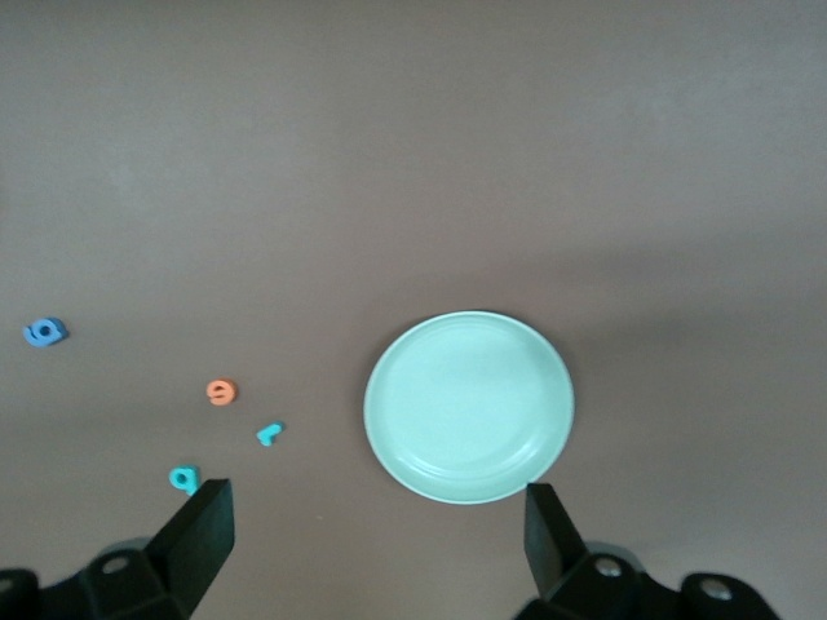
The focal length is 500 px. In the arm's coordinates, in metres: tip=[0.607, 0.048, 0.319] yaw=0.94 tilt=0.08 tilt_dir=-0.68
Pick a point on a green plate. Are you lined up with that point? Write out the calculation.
Green plate: at (469, 404)
Spot straight below the gripper: (403, 308)
Gap right in the picture ≈ 0.064 m
Gap up in the picture ≈ -0.098 m
Picture right, in the arm's axes = (cos(yaw), sin(yaw)) = (cos(0.94), sin(0.94)) = (0.590, 0.808)
Picture up, in the arm's axes = (-sin(yaw), cos(yaw)) = (-0.808, 0.590)
Move = gap right × picture right + gap up × picture up = 0.064 × (0.590, 0.808) + (-0.098) × (-0.808, 0.590) = (0.117, -0.006) m
New position = tip + move = (0.607, 0.048) + (0.117, -0.006) = (0.724, 0.042) m
Distance to move = √(0.117² + (-0.006)²) = 0.117 m
Lined up (within 0.02 m)? 0.117 ≥ 0.02, so no
